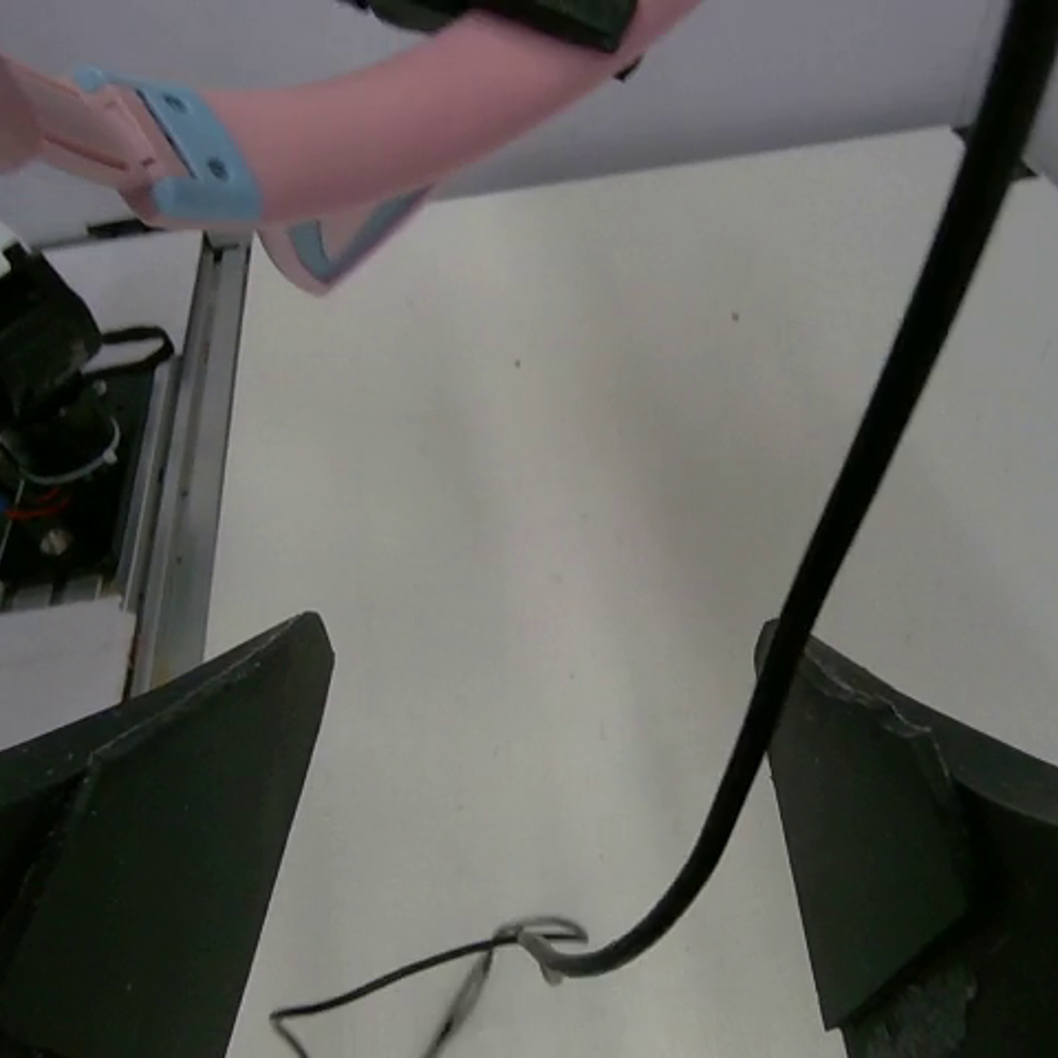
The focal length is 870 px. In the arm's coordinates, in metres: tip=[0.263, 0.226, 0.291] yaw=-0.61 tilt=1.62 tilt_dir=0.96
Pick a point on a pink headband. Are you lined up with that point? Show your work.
Pink headband: at (349, 148)
Where the gripper would land if lowered straight down: (581, 1023)
Offset right in the picture ≈ -0.041 m
Offset up in the picture ≈ 0.092 m
Picture right, in the arm's axes = (cos(yaw), sin(yaw)) = (cos(-0.61), sin(-0.61)) = (0.820, -0.573)
Picture up, in the arm's axes = (-sin(yaw), cos(yaw)) = (0.573, 0.820)
Move = offset right * picture right + offset up * picture up = -0.041 * (0.820, -0.573) + 0.092 * (0.573, 0.820) = (0.019, 0.099) m
Goal = tip + move = (0.263, 0.226) + (0.019, 0.099) = (0.282, 0.325) m
Length of the move = sqrt(0.019^2 + 0.099^2) = 0.101 m
Lined up (within 0.02 m)? 0.101 >= 0.02, so no
